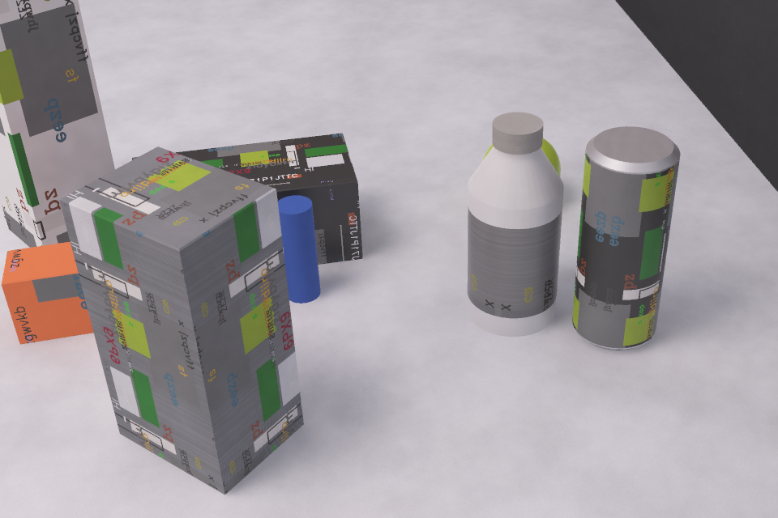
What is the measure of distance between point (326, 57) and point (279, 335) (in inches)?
22.08

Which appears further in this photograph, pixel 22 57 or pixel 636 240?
pixel 22 57

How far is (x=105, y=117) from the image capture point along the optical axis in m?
0.942

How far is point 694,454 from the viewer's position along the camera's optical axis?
1.827 feet

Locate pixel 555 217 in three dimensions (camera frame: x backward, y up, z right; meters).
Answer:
(-0.610, 0.025, 0.101)

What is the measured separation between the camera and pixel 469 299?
65.9cm

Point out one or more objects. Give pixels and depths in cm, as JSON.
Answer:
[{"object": "bottle", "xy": [514, 231], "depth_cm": 60.4}, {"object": "cylinder", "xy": [299, 248], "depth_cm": 66.3}]

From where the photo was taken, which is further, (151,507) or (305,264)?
(305,264)

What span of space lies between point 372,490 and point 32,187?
341mm

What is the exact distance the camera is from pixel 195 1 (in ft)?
3.931

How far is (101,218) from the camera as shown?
1.583 feet

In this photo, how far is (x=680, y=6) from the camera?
112.9 centimetres

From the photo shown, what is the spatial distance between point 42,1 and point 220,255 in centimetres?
28.6

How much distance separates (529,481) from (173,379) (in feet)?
0.649

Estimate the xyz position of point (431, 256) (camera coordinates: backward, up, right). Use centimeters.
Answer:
(-72.9, 0.1, 3.1)

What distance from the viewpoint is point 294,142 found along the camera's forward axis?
0.744m

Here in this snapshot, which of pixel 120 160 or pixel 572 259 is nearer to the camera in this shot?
pixel 572 259

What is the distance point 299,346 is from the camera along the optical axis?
649 mm
